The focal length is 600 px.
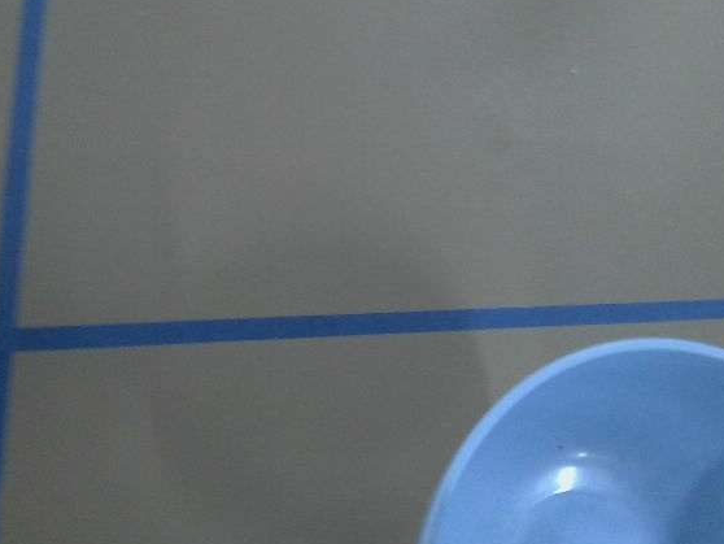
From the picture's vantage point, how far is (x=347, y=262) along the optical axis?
27.6 cm

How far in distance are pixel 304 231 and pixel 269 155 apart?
0.040 metres

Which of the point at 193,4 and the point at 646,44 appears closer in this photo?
the point at 193,4

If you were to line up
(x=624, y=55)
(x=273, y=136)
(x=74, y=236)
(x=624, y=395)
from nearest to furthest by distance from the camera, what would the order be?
(x=624, y=395)
(x=74, y=236)
(x=273, y=136)
(x=624, y=55)

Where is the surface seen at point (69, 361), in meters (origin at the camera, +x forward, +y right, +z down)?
(0.250, -0.121, 0.037)

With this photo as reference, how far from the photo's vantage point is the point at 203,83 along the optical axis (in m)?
0.281

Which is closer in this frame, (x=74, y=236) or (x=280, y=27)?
(x=74, y=236)

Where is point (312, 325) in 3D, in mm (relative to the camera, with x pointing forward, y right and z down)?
(269, -22, 24)

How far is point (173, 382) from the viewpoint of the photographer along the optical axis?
0.255 meters

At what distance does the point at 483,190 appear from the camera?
0.964 ft

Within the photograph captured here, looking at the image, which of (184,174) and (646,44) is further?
(646,44)

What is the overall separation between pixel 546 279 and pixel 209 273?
0.158 meters

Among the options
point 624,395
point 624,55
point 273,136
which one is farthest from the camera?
point 624,55

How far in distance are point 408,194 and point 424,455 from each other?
4.73 inches

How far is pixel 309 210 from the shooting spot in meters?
0.278

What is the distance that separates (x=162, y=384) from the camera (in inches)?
10.00

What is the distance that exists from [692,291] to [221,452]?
0.240 metres

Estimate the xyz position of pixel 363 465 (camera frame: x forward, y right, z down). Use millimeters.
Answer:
(261, 1, 84)

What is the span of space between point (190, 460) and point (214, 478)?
1.3 centimetres

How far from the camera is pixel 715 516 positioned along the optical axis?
0.198 m

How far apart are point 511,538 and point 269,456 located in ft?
0.343

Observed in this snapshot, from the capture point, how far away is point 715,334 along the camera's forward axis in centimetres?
29.9

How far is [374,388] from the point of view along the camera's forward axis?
268 millimetres
